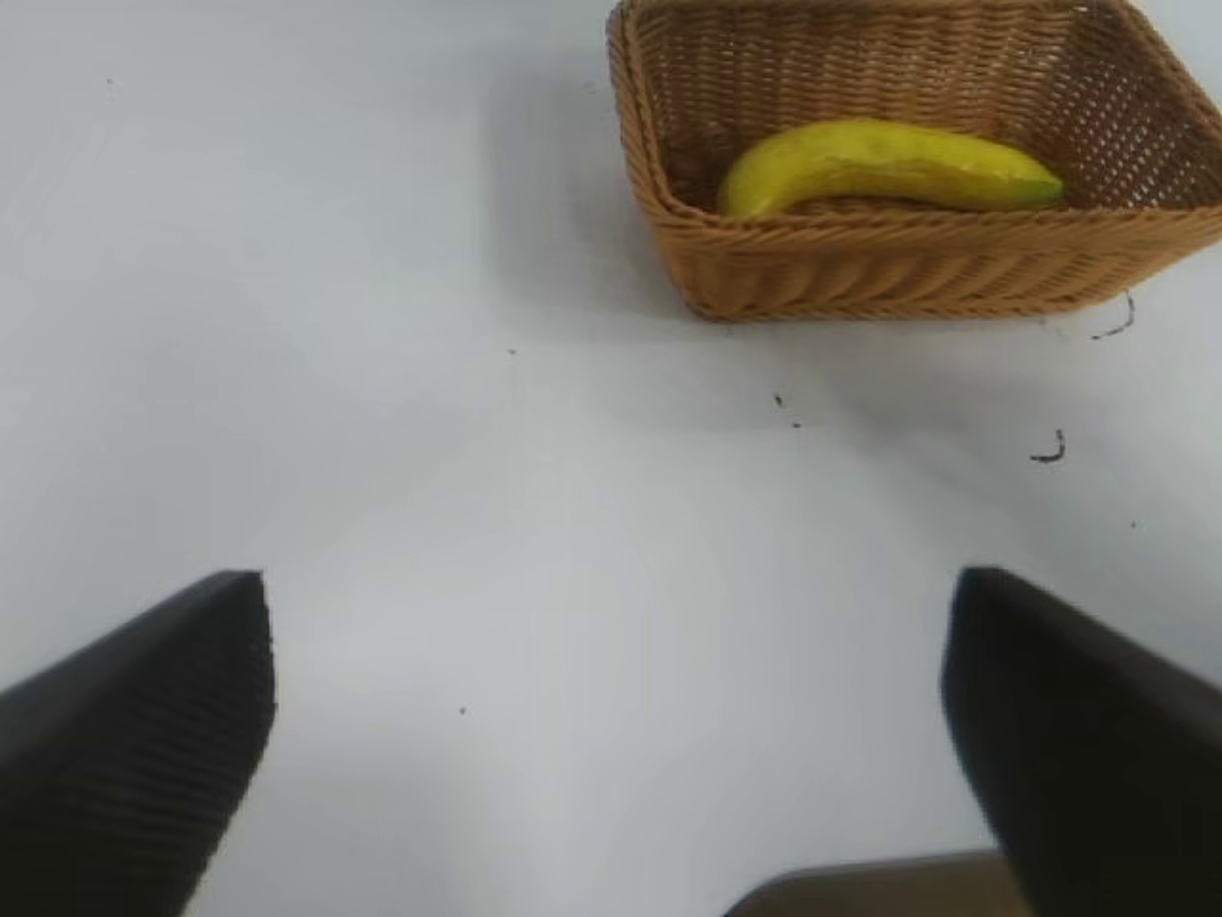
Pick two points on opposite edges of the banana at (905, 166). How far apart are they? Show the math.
Real size: about 14.2 cm
Edge pixels: (729, 172), (1040, 162)
Size in pixels = sqrt((1040 - 729)^2 + (172 - 162)^2) = 311 px
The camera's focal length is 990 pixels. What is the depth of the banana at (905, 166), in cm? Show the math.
Distance = focal length * real size / size in pixels = 990 * 14.2 / 311 = 45.2 cm
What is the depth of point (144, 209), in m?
0.451
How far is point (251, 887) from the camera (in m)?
0.288
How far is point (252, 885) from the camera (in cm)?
28.9
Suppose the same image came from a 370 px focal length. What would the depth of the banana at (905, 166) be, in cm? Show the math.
Distance = focal length * real size / size in pixels = 370 * 14.2 / 311 = 16.9 cm
